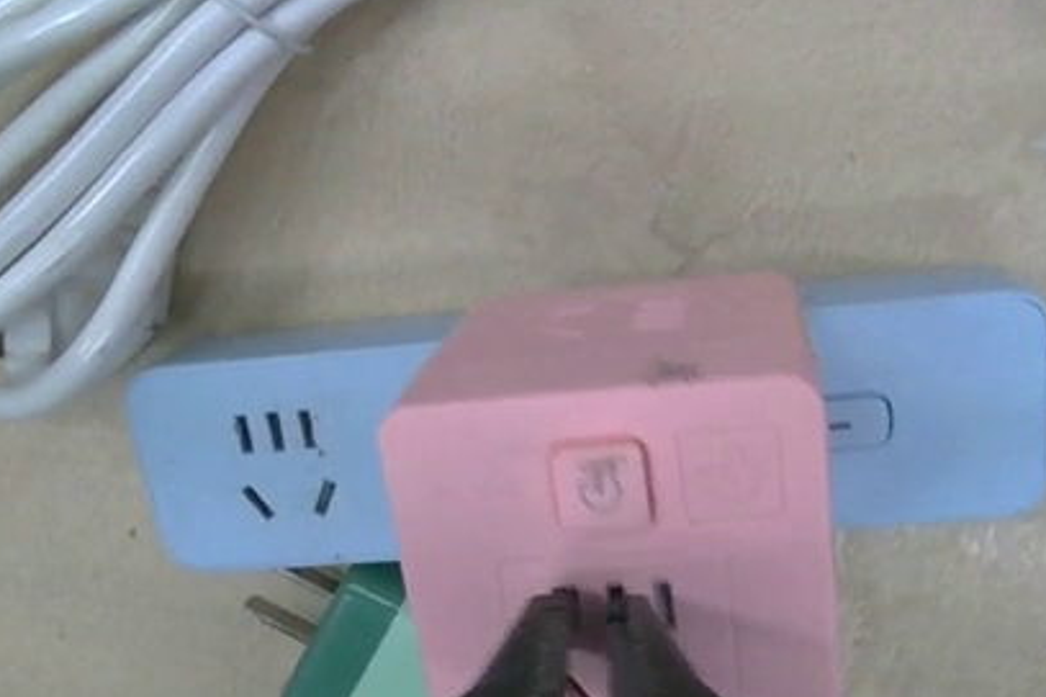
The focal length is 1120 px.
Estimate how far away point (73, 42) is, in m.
0.19
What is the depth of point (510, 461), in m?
0.14
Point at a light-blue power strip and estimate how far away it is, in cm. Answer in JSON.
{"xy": [255, 412], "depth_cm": 21.2}
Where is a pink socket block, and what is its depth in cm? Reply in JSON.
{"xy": [605, 430], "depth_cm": 14.3}
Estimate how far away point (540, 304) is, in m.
0.19
